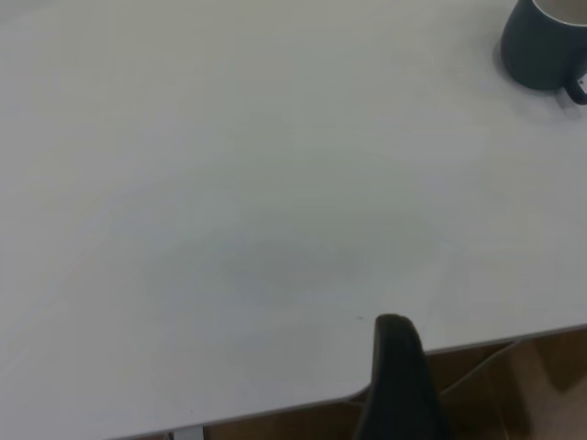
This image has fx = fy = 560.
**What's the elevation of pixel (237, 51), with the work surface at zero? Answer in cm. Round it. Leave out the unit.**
0

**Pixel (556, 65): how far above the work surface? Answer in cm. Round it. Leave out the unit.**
4

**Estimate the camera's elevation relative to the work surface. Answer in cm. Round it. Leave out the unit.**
46

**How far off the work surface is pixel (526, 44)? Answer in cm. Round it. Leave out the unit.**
4

